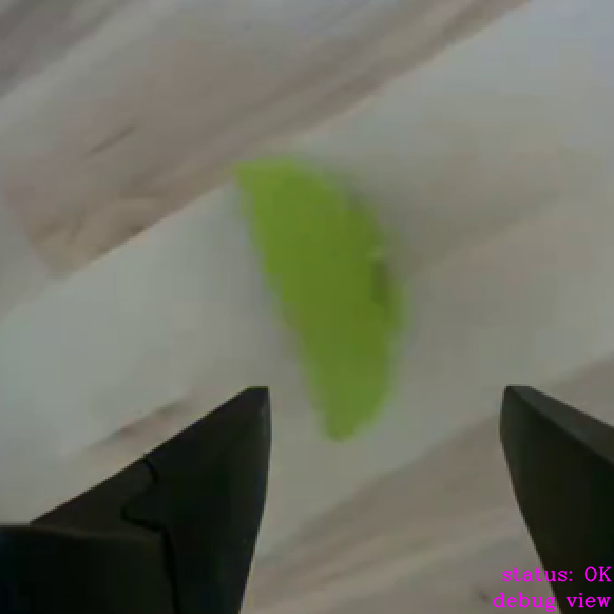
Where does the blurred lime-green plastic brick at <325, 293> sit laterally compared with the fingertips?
The lateral move that lines the hand up with the blurred lime-green plastic brick at <325, 293> is 15 mm left.
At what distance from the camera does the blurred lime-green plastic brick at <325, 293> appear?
The blurred lime-green plastic brick at <325, 293> appears at a camera distance of 148 mm.
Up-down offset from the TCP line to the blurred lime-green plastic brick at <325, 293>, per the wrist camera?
The TCP, moving up or down in the tool frame to center on the blurred lime-green plastic brick at <325, 293>, needs to go 10 mm up.
